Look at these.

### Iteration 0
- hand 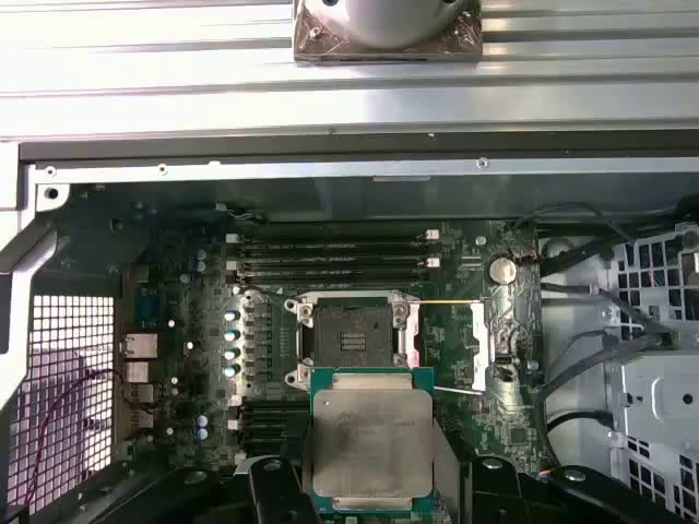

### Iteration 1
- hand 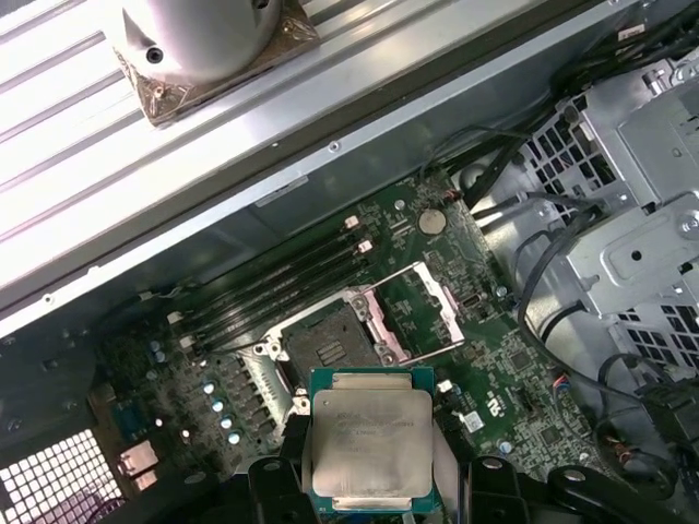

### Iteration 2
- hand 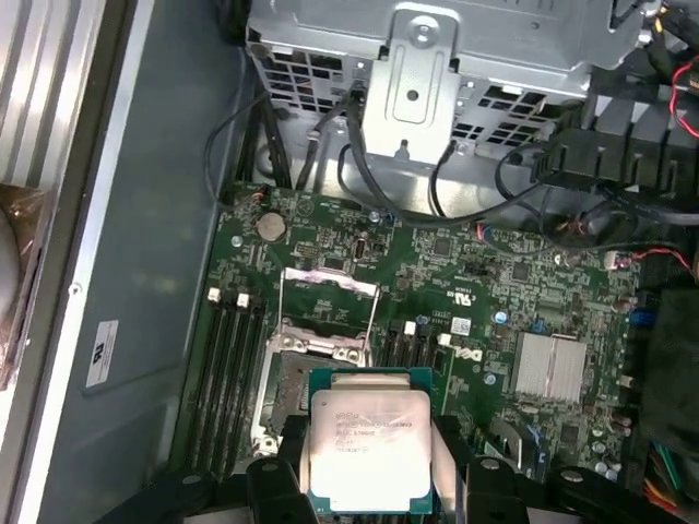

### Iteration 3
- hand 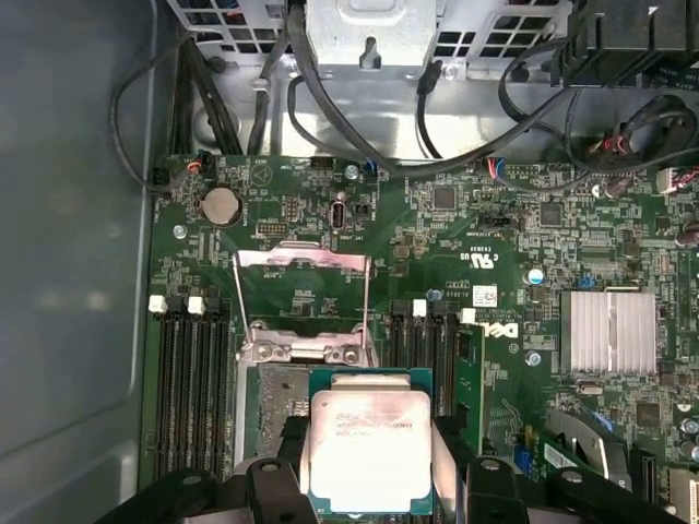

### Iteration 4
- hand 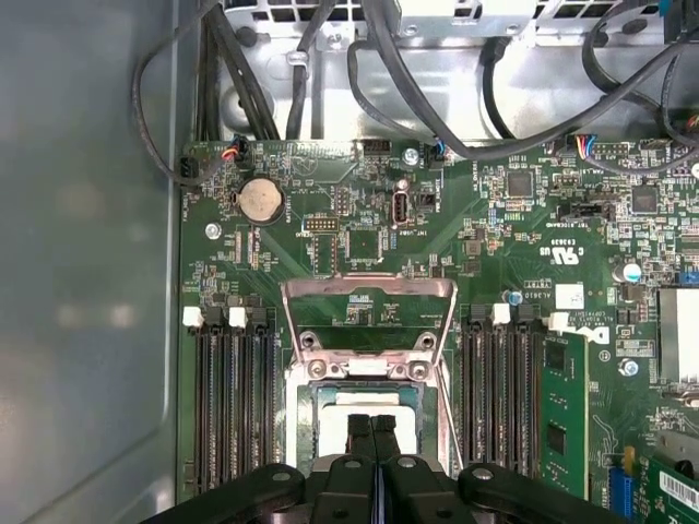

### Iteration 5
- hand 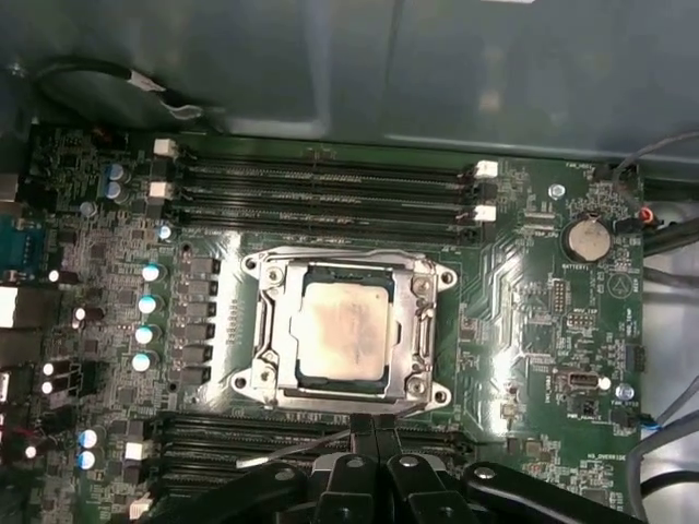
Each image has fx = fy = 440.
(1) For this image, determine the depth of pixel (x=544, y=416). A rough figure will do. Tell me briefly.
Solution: Pixel (x=544, y=416) sits about 20 centimeters away.
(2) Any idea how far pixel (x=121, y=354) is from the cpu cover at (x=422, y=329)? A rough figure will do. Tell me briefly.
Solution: Straight line: 14 centimeters.
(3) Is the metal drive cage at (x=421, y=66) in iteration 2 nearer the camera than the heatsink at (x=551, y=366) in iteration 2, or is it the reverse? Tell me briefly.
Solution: The nearer one is the metal drive cage.
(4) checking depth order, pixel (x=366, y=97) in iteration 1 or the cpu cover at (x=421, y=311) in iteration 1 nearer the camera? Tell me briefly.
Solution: Pixel (x=366, y=97) in iteration 1 is nearer the lens.
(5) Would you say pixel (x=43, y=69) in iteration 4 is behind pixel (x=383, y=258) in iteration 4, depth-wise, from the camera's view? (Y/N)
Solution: N
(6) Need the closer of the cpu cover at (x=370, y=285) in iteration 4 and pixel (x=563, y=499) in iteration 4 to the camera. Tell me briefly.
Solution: I'd say pixel (x=563, y=499) in iteration 4.
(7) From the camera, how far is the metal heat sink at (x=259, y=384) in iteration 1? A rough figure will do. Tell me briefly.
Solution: Around 32 centimeters.
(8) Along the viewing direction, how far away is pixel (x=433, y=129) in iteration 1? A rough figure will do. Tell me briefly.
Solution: About 24 centimeters from the camera.
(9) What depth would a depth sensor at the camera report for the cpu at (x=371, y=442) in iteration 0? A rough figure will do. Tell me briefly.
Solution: Its depth is about 16 centimeters.
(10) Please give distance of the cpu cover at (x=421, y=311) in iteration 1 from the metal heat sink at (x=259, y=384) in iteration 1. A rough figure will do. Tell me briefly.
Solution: About 13 centimeters, straight-line.
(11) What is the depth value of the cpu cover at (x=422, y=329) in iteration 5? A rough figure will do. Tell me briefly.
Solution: It's roughly 20 centimeters from the lens.
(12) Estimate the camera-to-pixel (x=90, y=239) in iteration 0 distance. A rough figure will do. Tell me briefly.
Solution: I'd estimate 23 centimeters.
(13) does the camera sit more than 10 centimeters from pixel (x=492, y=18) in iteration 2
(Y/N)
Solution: Y
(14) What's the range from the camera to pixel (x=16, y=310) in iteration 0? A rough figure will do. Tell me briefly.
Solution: Depth: 20 centimeters.
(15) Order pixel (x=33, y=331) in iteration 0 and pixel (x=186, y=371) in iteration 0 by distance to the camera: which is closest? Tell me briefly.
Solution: Closer: pixel (x=33, y=331) in iteration 0
